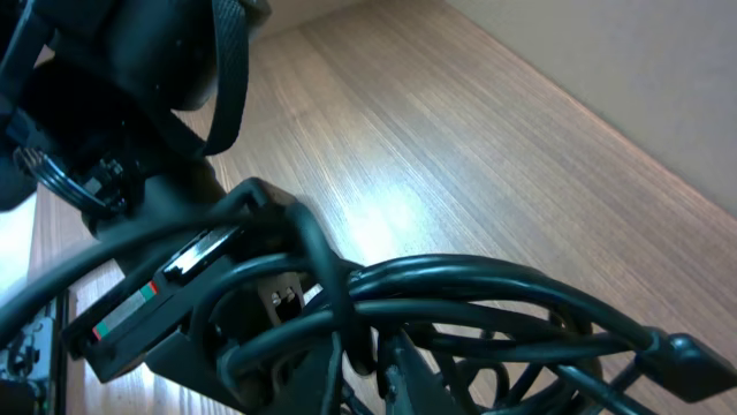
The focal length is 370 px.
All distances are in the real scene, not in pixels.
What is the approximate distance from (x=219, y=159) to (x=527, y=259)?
0.45 m

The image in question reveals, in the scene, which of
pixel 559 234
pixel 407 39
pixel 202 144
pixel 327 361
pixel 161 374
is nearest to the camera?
pixel 327 361

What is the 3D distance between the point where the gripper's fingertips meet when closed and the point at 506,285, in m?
0.04

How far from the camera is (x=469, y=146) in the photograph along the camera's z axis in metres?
0.52

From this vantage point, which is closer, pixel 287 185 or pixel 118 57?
pixel 118 57

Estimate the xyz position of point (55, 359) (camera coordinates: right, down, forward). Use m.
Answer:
(-0.336, 0.166, 0.402)

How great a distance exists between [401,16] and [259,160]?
0.42m

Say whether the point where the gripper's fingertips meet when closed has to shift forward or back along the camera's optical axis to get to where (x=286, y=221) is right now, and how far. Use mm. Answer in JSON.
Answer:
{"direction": "forward", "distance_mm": 54}

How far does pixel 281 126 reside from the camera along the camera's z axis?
0.59 meters

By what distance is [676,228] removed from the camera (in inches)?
16.27

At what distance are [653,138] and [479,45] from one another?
0.31 metres

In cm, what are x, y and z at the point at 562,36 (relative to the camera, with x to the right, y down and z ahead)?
(28.2, -24.2, 52.7)

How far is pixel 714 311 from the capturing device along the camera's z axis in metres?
0.36

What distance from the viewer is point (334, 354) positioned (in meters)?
0.08

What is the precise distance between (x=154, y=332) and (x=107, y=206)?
0.06 meters

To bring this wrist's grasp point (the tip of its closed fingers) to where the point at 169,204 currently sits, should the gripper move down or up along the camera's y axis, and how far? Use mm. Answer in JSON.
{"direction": "up", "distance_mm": 36}

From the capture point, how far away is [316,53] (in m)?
0.69

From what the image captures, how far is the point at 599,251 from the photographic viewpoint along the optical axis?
409 mm

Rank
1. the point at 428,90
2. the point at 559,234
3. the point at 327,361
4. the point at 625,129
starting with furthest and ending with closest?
1. the point at 428,90
2. the point at 625,129
3. the point at 559,234
4. the point at 327,361

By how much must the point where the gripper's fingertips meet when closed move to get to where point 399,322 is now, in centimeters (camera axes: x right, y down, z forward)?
(1.0, -0.3, 0.8)

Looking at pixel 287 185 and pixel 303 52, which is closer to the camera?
pixel 287 185

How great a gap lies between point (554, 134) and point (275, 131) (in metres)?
0.41

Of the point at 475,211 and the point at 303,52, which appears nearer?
the point at 475,211

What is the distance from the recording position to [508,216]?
44.9 cm

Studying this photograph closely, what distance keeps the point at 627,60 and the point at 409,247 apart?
353mm

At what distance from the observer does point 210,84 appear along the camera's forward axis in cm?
16.6

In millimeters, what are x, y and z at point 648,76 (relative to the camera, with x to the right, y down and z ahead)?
(336, -153, 436)
